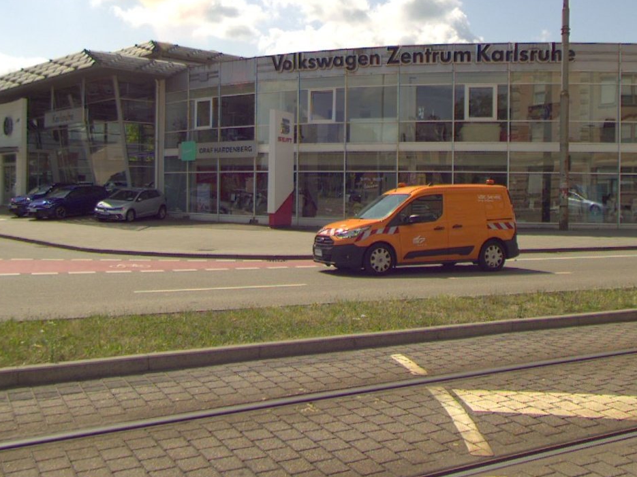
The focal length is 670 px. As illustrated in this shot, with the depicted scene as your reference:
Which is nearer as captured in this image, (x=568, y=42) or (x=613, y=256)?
(x=613, y=256)

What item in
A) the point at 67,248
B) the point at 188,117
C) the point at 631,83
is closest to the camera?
the point at 67,248

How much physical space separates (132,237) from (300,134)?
12.7m

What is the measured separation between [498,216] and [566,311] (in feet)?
22.0

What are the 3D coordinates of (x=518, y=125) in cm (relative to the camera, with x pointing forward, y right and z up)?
(2913, 857, 470)

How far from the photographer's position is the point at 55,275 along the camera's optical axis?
1188 centimetres

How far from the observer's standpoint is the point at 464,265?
14.7 meters

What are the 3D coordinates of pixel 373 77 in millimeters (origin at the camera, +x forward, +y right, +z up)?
(28937, 2390, 6734)

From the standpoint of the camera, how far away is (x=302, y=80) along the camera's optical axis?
3004cm

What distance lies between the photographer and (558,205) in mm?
26187

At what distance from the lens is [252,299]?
934cm

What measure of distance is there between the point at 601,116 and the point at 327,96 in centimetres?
1214

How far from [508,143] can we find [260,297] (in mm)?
19884

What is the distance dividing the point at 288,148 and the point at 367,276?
16441 mm

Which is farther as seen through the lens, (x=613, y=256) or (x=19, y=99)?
(x=19, y=99)

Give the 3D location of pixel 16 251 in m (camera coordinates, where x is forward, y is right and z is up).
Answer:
(16.74, -7.70, -0.32)

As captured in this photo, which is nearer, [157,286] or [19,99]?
[157,286]

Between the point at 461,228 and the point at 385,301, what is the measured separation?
616 cm

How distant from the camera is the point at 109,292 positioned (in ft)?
32.3

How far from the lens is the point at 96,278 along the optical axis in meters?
11.6

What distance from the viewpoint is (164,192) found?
34392 mm

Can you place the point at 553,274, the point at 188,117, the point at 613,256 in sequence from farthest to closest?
the point at 188,117, the point at 613,256, the point at 553,274

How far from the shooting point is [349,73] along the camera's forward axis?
1136 inches
